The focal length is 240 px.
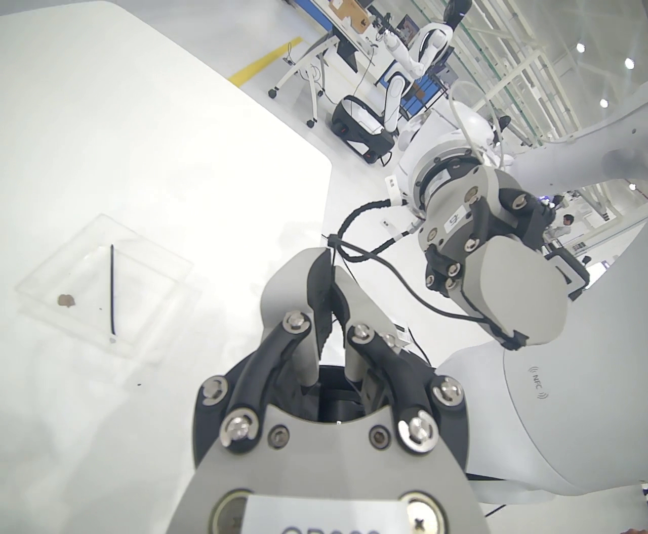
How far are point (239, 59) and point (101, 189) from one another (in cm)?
264.2

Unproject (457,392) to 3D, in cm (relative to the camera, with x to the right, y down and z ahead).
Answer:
(3.8, 3.8, 7.1)

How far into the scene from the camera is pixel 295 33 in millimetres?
3596

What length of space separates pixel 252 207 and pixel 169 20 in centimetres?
255.9

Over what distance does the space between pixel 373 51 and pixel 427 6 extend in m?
4.341

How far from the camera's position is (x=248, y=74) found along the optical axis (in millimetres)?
2079

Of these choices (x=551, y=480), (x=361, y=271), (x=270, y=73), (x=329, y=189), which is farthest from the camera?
(x=270, y=73)

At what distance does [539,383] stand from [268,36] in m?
4.060

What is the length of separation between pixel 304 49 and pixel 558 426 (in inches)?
183.47

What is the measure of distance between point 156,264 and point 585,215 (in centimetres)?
594.5

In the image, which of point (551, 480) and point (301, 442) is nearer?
point (301, 442)

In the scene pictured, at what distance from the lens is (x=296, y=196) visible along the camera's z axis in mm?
488

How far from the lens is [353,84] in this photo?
3896 mm

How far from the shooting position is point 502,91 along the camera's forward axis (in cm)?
459.4

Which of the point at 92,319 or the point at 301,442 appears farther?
the point at 92,319

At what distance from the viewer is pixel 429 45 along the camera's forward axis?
189.3 cm

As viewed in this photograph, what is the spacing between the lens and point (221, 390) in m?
0.072

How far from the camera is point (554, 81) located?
4132 mm

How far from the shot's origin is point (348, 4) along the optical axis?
71.68 inches

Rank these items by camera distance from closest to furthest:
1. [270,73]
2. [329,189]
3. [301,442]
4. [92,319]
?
1. [301,442]
2. [92,319]
3. [329,189]
4. [270,73]

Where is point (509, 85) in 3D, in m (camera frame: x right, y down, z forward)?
(3.561, -3.633, 4.482)

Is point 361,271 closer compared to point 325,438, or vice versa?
point 325,438

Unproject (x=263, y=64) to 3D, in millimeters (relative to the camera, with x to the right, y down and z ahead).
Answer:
(-684, -2065, 2366)
